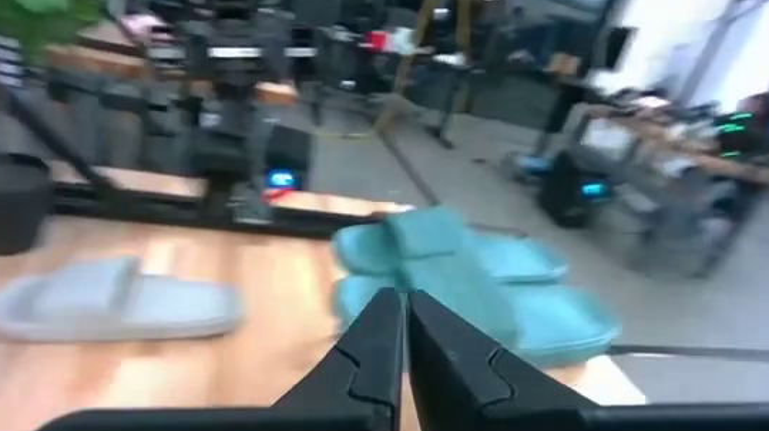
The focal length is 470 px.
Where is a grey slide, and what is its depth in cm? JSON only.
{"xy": [91, 302], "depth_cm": 46.7}
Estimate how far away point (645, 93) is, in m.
3.600
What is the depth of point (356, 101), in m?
4.701
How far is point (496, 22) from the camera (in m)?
4.629
